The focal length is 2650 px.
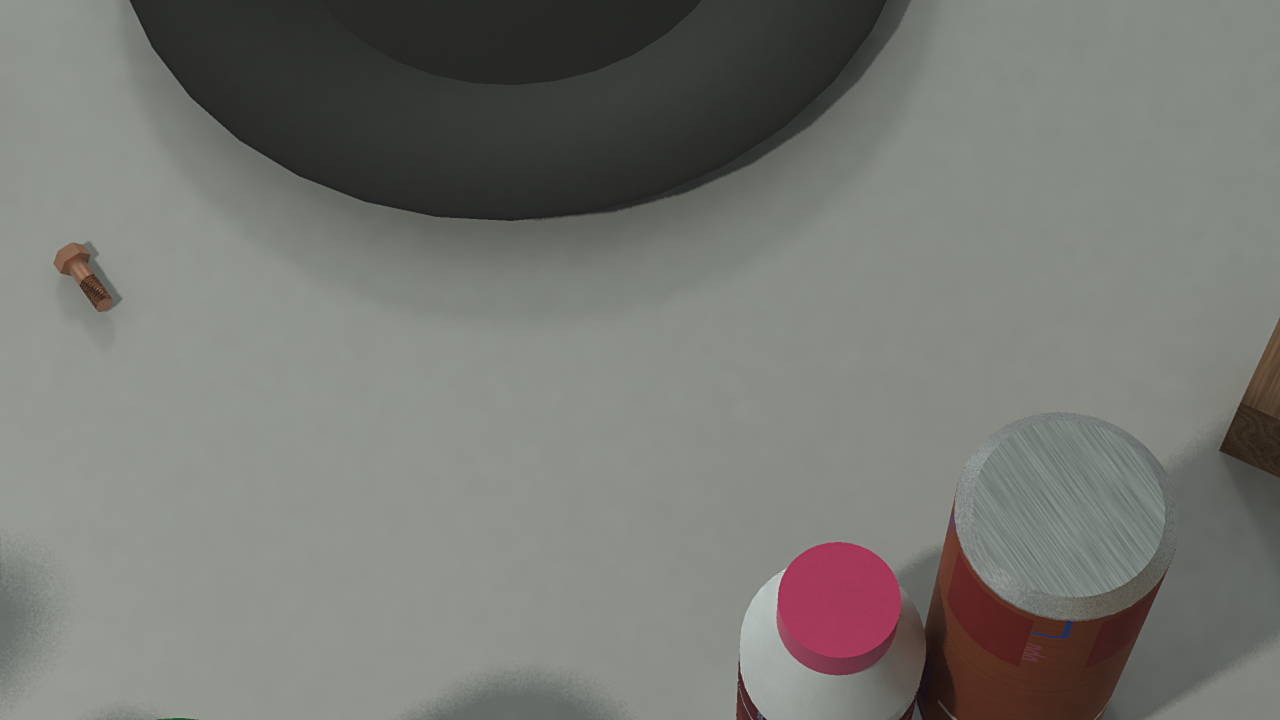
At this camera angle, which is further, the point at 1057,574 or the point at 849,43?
the point at 849,43

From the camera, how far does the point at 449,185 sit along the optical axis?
802 mm

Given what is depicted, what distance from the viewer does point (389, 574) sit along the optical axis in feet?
2.50

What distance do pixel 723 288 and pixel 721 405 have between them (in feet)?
0.13

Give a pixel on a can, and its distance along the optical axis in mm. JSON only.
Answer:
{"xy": [1046, 572], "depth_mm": 617}

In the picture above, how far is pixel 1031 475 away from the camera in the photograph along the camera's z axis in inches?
24.70

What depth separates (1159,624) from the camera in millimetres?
752

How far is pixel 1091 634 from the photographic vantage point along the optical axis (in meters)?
0.63

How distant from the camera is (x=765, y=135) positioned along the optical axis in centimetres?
80.6

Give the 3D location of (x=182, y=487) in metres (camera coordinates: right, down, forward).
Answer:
(-0.134, 0.037, 0.776)

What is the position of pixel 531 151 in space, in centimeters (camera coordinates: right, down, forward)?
(-3.3, -6.4, 81.0)

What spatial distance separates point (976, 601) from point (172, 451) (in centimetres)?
26.5

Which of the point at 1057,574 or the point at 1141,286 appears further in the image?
the point at 1141,286

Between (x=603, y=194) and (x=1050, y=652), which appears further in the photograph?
(x=603, y=194)

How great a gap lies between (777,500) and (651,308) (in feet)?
0.24

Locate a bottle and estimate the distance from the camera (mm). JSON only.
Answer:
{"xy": [831, 641], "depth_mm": 640}

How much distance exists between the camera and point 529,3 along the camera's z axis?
0.84m

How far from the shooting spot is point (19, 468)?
2.557 ft

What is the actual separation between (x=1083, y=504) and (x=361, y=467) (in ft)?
0.79
